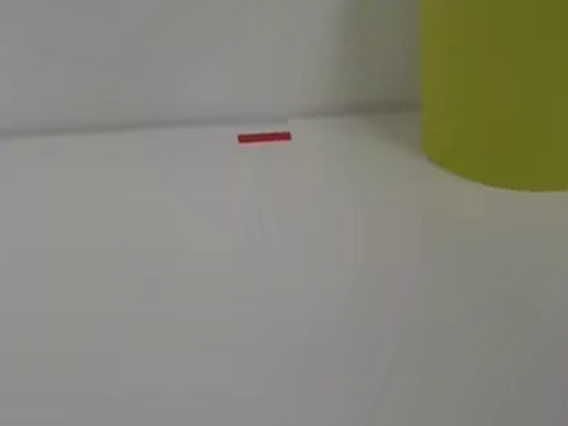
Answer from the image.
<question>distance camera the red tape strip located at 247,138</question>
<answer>592mm</answer>
